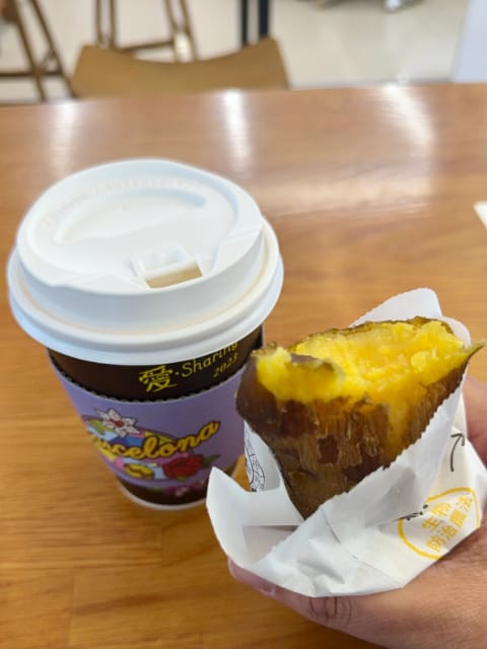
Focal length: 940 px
Q: Would a 4.7 centimetres slot accommodate the paper coffee cup at <148, 314> widthwise?
A. Yes
B. No
A: B
Q: Given the roasted sweet potato at <348, 401> and the purple cup band at <162, 434>, return the one closer to the camera.
A. the purple cup band
B. the roasted sweet potato
A: B
Q: What's the distance between the paper coffee cup at <148, 314> and the purple cup band at <162, 434>?
A. 16.9 centimetres
B. 9.5 centimetres
C. 5.3 centimetres
A: C
